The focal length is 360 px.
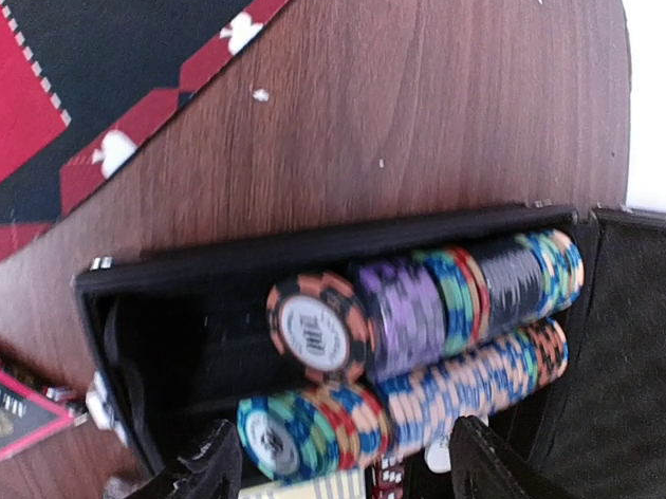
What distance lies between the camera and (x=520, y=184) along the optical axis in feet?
0.559

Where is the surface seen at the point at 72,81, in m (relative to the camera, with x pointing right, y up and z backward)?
(-0.087, 0.055, -0.089)

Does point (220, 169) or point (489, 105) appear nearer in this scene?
point (220, 169)

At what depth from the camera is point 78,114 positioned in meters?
0.093

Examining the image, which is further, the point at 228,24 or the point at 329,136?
the point at 329,136

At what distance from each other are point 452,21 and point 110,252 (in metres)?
0.172

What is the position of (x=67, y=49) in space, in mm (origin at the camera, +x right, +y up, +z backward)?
(-90, 67, -85)

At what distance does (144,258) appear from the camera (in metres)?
0.114

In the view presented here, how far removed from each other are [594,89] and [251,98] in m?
0.227

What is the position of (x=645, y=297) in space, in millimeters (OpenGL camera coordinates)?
(157, -25, -132)

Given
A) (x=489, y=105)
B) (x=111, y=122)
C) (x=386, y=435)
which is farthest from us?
(x=489, y=105)

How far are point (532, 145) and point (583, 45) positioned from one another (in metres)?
0.100

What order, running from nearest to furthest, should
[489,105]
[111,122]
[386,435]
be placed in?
[111,122], [386,435], [489,105]

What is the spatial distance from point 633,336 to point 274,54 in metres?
0.216

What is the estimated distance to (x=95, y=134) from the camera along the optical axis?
0.097 meters

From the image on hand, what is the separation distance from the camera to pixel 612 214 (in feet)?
0.445

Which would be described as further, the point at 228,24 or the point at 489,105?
the point at 489,105

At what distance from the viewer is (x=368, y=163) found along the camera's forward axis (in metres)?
0.137

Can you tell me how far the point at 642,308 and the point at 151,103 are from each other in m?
0.234

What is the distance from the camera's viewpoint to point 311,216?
13.3cm

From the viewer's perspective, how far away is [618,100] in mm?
199

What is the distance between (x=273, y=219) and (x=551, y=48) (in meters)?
0.189

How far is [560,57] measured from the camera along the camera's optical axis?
0.167 metres
